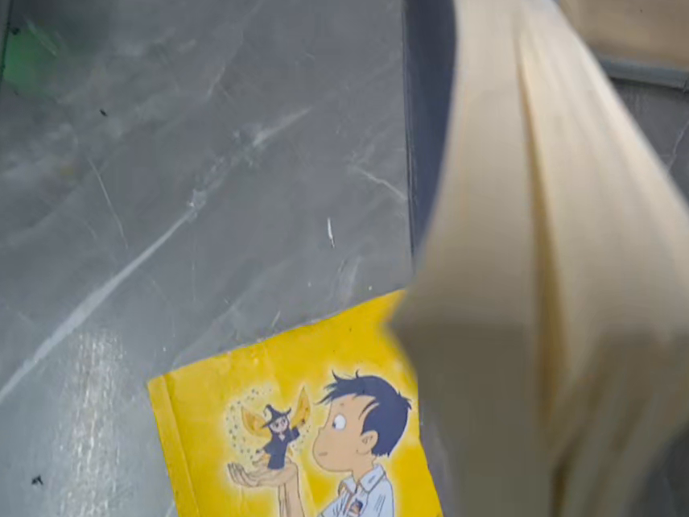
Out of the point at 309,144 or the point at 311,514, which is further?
the point at 309,144

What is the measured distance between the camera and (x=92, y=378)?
13.19 inches

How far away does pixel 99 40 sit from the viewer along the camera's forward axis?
0.41 m

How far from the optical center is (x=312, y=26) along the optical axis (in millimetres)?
417

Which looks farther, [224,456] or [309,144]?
[309,144]

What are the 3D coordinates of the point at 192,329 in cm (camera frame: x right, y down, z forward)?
(-7.6, 3.7, 34.3)

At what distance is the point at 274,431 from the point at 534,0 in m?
0.27

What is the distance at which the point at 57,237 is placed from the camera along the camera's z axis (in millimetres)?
362

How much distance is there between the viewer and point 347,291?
34.9 centimetres

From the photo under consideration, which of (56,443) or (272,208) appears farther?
(272,208)

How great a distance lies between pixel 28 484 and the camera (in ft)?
1.05

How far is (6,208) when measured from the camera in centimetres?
36.7

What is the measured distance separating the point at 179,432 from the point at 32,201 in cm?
14.9

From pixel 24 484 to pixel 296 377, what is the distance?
126 mm

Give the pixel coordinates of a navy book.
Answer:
(558, 308)

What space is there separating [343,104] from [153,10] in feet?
0.42

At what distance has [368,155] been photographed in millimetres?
382

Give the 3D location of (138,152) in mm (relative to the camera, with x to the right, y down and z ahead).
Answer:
(-112, -58, 380)
